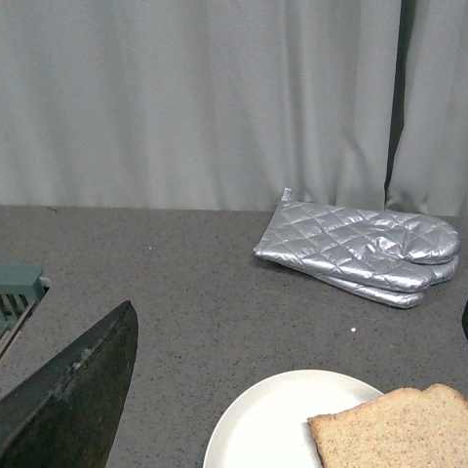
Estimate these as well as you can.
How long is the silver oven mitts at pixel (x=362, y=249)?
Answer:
About 25.6 cm, I think.
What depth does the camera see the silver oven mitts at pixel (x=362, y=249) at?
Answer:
Roughly 51.5 cm.
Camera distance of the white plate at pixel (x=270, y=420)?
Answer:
I'd estimate 35.3 cm.
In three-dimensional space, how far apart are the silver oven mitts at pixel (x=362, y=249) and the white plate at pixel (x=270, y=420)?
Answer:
25.6 cm or so.
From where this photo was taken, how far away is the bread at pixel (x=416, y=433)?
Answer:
The camera is 31.4 cm from the bread at pixel (x=416, y=433).
